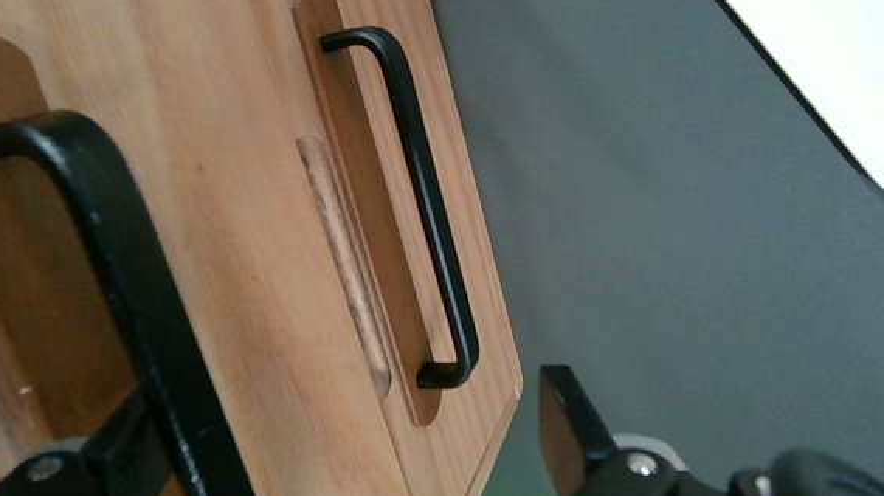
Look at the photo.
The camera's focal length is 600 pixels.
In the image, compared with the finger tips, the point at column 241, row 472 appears lower.
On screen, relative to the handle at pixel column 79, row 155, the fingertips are lower.
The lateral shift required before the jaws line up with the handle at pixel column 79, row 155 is 5.0 cm to the left.
